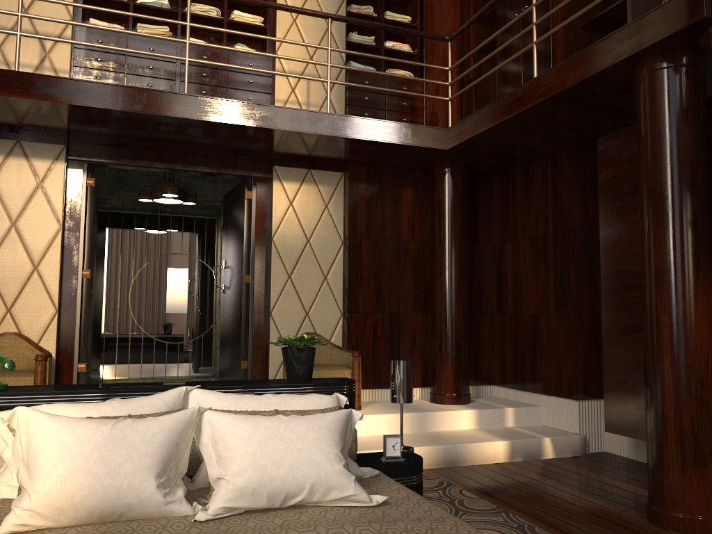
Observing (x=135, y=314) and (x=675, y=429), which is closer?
(x=675, y=429)

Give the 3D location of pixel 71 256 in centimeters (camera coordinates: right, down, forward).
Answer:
(-205, -7, 445)

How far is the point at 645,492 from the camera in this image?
3380mm

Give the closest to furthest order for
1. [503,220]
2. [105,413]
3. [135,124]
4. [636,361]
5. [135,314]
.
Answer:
[105,413]
[636,361]
[135,124]
[503,220]
[135,314]

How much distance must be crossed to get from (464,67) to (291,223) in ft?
7.19

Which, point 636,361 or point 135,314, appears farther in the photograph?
point 135,314

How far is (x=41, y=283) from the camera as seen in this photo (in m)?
4.24

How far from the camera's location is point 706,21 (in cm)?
262

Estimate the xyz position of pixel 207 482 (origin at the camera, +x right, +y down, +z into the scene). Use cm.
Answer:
(-48, 70, 200)

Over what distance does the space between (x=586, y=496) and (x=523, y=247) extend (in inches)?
86.6

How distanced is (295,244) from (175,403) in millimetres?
2808

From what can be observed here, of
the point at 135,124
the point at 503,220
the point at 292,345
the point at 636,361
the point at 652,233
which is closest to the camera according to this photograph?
the point at 292,345

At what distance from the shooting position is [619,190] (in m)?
3.64

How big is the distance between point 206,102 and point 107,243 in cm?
281

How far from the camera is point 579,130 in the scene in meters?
4.12

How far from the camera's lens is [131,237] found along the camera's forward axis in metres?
6.29

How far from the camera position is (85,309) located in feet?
14.7

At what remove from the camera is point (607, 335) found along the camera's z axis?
12.1 ft

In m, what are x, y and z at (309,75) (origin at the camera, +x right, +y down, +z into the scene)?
(-0.39, -1.57, 5.06)

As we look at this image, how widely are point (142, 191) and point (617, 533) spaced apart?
4.45m

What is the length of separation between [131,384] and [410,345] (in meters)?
2.96

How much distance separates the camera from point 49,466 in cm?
159
